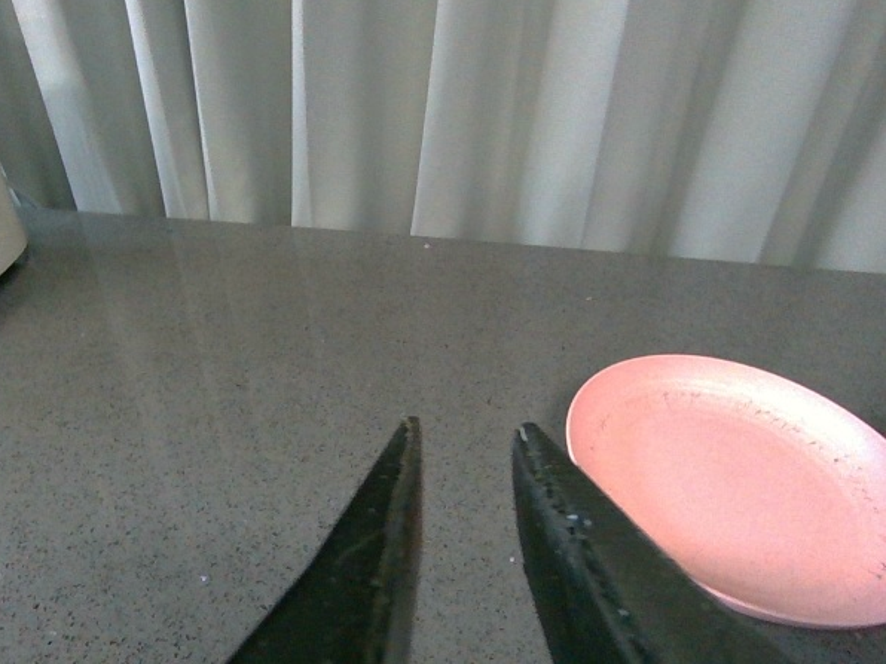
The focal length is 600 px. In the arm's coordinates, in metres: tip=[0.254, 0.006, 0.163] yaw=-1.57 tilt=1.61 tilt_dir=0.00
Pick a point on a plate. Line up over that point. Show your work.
Plate: pixel (738, 477)
Going straight down, the gripper lands: below the picture
Error right in the picture ≈ 0.224 m
Error up in the picture ≈ 0.226 m
Picture right, in the arm's axes = (cos(yaw), sin(yaw)) = (cos(-1.57), sin(-1.57)) = (0.001, -1.000)
Picture up, in the arm's axes = (-sin(yaw), cos(yaw)) = (1.000, 0.001)
Move = error right × picture right + error up × picture up = 0.224 × (0.001, -1.000) + 0.226 × (1.000, 0.001) = (0.226, -0.224) m
Target = tip + move = (0.254, 0.006) + (0.226, -0.224) = (0.480, -0.218) m
Distance to move = √(0.226² + (-0.224)²) = 0.318 m
Lined up before the move (within 0.02 m)? 0.318 ≥ 0.02, so no
